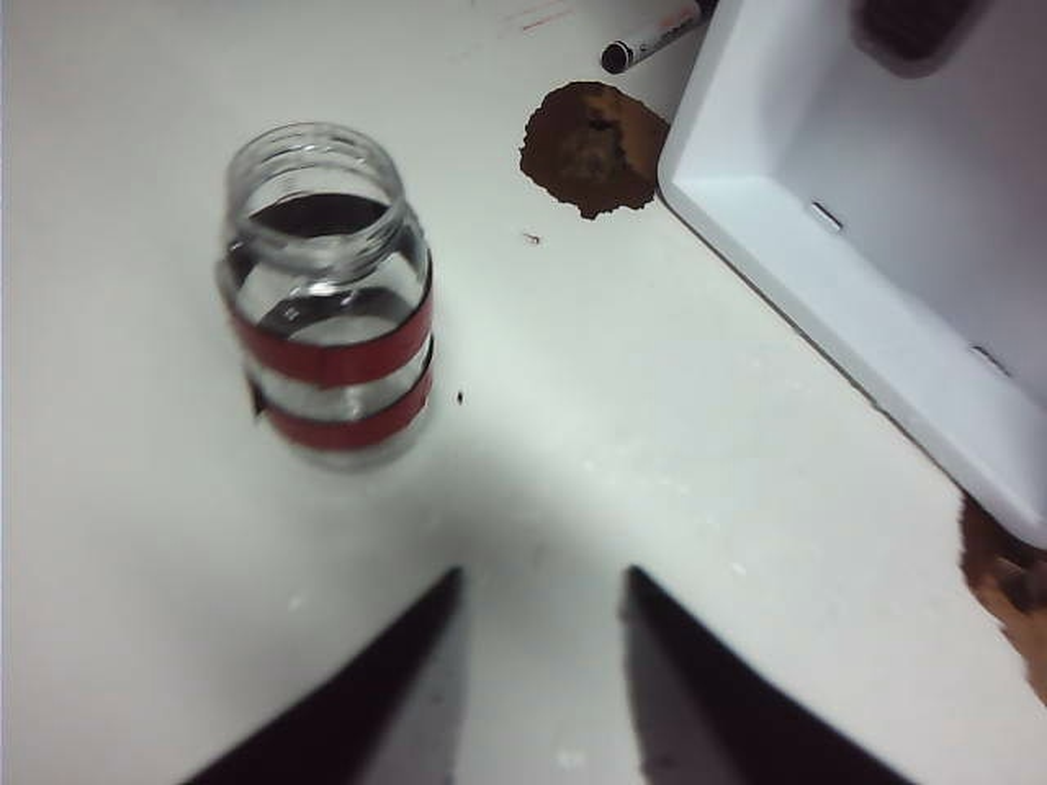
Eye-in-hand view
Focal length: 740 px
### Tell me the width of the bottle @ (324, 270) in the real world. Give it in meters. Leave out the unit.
0.059

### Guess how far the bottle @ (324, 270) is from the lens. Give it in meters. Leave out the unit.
0.199

